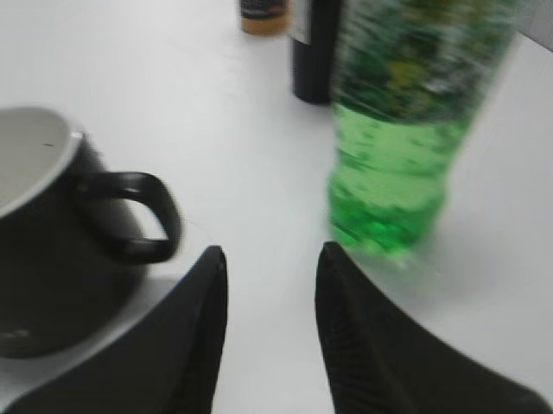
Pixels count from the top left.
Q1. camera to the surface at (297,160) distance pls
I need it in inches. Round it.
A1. 11 in

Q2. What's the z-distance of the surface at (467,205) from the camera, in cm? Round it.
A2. 24 cm

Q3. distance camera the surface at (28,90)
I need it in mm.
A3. 384 mm

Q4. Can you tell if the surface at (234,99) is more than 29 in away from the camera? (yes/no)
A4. No

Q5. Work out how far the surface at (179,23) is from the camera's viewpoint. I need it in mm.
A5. 451 mm

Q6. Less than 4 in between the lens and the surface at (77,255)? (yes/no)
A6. No

